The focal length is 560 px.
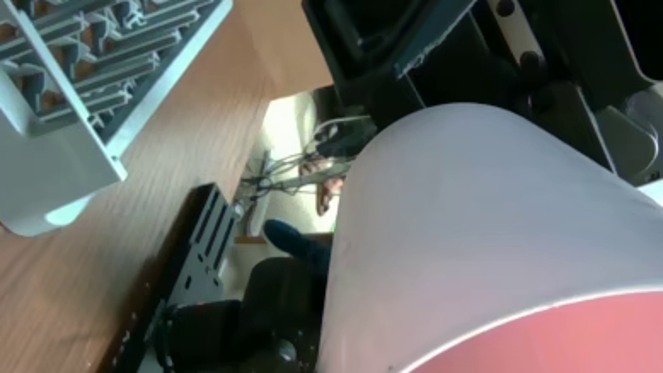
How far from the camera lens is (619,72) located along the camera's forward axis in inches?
7.22

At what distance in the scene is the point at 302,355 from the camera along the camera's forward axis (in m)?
0.408

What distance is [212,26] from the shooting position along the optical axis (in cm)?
60.4

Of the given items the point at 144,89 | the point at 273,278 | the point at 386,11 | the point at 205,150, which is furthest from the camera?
the point at 205,150

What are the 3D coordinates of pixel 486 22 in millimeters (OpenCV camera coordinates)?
(53, -56, 193)

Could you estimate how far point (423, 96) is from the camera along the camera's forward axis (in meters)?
0.199

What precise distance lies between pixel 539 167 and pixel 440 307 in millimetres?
36

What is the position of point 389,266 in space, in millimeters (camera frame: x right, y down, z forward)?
(8, 12, 80)

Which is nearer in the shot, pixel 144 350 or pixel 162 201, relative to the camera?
pixel 144 350

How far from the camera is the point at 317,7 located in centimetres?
16.6

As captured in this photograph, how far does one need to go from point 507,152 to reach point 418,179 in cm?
1.6

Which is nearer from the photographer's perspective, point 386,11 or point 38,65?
point 386,11

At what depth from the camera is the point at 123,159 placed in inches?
19.79

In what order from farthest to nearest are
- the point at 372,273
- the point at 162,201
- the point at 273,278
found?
1. the point at 162,201
2. the point at 273,278
3. the point at 372,273

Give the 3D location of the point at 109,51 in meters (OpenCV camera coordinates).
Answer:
(-0.200, -0.121, 0.492)

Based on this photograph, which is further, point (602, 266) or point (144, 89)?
point (144, 89)

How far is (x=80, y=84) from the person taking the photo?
1.413 ft

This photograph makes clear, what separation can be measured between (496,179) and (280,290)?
34.7 centimetres

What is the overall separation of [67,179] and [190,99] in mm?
327

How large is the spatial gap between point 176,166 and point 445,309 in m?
0.552

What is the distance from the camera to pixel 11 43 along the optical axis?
0.944 feet

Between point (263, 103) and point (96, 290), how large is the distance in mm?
492

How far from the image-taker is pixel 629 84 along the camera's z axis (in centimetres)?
18.4
